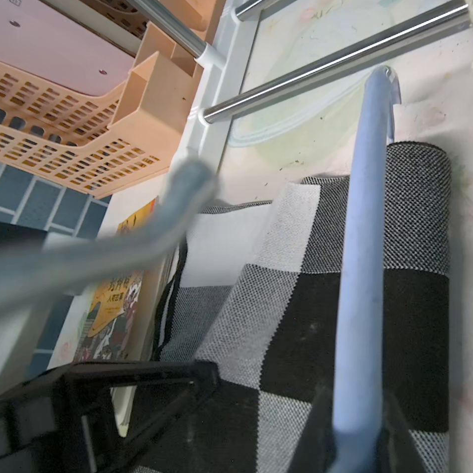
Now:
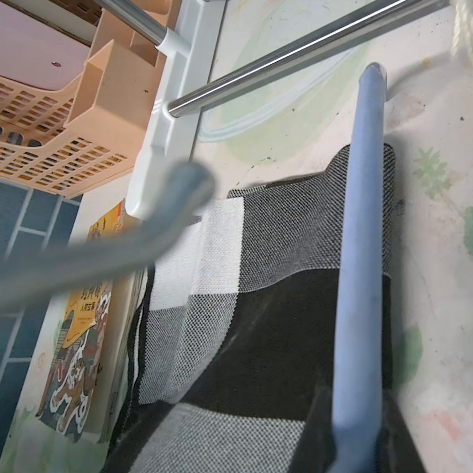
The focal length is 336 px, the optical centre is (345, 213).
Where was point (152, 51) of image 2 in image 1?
[191, 63]
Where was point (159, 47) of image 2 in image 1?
[198, 60]
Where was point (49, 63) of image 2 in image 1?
[96, 71]
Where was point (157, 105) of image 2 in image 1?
[193, 112]
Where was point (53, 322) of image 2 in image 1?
[78, 313]
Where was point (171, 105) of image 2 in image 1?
[206, 112]
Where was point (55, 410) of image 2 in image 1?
hidden
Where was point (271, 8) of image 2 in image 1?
[301, 28]
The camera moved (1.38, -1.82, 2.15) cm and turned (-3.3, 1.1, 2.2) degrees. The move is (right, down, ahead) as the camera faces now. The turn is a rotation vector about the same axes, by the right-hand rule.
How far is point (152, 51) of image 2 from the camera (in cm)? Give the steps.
In image 1: (191, 63)
Lens distortion: small, but non-square pixels can throw off triangulation
Depth by eye ≈ 42.0 cm
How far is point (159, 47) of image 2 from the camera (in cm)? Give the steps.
In image 1: (198, 60)
Lens distortion: small, but non-square pixels can throw off triangulation
Depth by eye ≈ 38.7 cm
